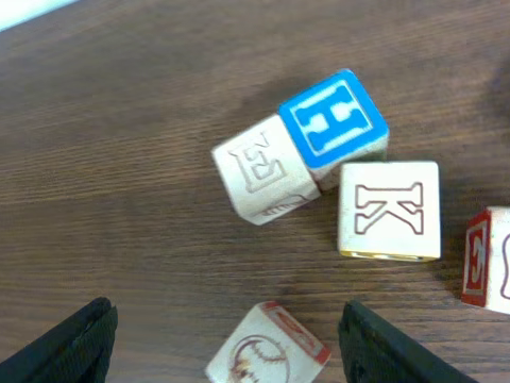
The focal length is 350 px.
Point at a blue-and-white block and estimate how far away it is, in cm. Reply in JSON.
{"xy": [336, 126], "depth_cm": 12.5}
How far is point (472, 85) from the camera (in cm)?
14.1
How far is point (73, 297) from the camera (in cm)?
18.8
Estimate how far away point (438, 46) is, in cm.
14.9
